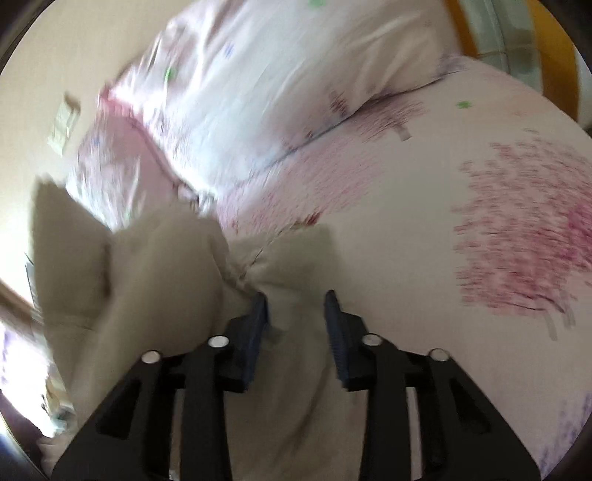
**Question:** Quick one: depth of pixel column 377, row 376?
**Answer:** 6.0 cm.

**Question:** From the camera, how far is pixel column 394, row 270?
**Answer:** 17.1 cm.

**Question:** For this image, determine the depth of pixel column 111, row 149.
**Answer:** 34.2 cm.

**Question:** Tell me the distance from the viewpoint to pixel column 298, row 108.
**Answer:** 25.8 cm.

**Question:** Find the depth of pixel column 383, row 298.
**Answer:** 16.6 cm.

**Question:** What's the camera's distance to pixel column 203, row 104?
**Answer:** 26.7 cm.

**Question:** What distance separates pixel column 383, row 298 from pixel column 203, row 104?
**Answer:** 33.2 cm.

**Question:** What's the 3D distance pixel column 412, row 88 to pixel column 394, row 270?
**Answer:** 27.6 cm.

